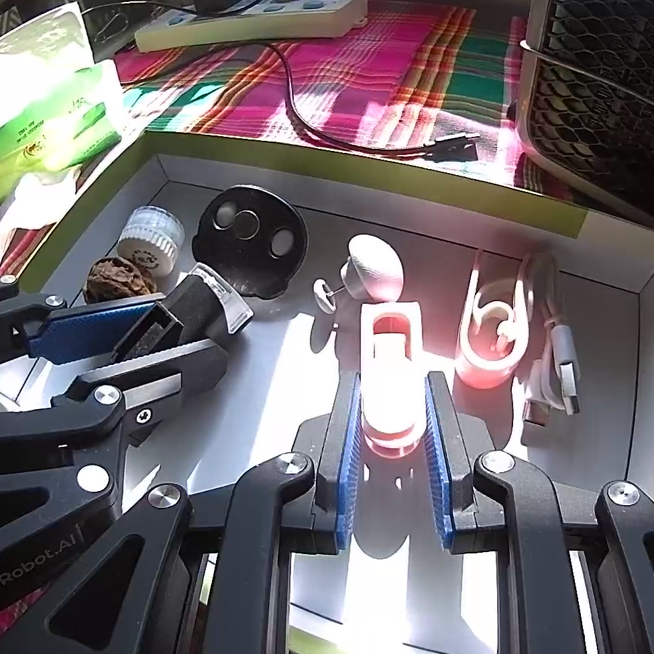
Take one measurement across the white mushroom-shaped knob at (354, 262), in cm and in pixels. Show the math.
True size ≈ 2.0 cm
Opposite edges: (350, 240), (361, 300)
Size in the image = √((361 − 350)² + (300 − 240)²) = 61 px
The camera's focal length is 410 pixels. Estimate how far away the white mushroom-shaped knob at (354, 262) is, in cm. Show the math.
Distance from the camera = focal length × true size ÷ size in the image = 410 × 2.0 ÷ 61 = 13.4 cm
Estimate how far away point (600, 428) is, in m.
0.119
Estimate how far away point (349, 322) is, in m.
0.146
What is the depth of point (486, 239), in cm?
15.5
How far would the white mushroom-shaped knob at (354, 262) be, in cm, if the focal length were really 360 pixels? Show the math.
Distance from the camera = focal length × true size ÷ size in the image = 360 × 2.0 ÷ 61 = 11.8 cm
